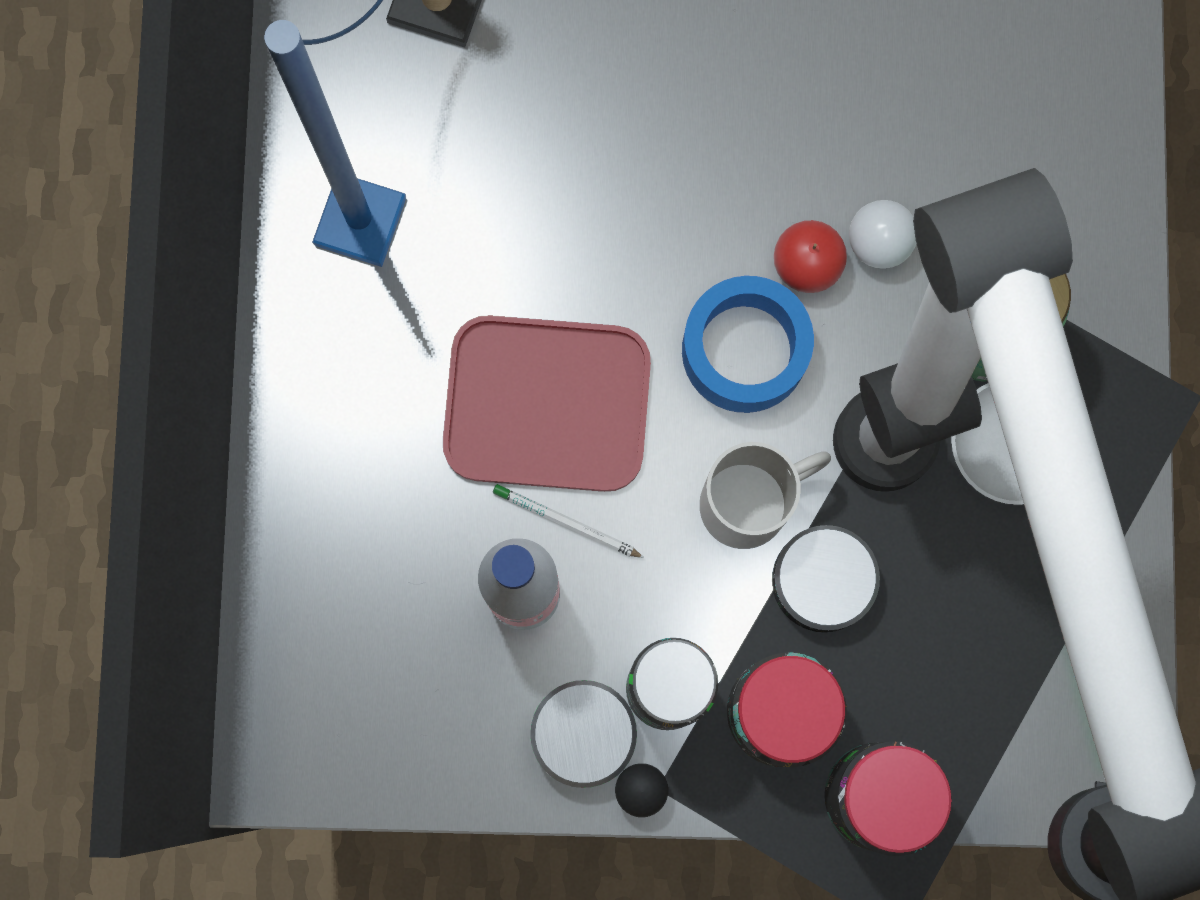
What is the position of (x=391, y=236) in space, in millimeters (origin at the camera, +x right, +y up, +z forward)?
(-175, 179, 1670)

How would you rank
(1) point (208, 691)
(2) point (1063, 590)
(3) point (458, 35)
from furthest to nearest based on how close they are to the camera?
1. (3) point (458, 35)
2. (1) point (208, 691)
3. (2) point (1063, 590)

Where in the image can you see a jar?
[787,710]

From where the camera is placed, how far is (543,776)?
1.61 meters

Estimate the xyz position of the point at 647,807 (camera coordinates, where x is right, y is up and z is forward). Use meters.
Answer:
(0.037, -0.282, 1.568)

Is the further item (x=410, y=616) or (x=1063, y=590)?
(x=410, y=616)

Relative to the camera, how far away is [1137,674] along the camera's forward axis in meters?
1.14

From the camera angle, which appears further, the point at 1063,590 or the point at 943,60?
the point at 943,60

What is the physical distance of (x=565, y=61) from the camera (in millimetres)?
1703

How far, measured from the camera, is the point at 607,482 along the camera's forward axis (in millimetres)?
1643

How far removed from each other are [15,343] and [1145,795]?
1833 millimetres

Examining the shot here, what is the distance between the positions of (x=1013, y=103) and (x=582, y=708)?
633 millimetres

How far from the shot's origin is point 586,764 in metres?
1.58

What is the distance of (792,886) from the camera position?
248.7 cm

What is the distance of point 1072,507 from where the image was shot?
113.1 centimetres

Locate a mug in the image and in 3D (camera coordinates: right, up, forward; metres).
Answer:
[753,493], at (0.127, -0.036, 1.641)

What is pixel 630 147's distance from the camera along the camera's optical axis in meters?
1.69

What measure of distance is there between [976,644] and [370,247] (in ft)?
1.97

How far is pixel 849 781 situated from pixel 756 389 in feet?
1.07
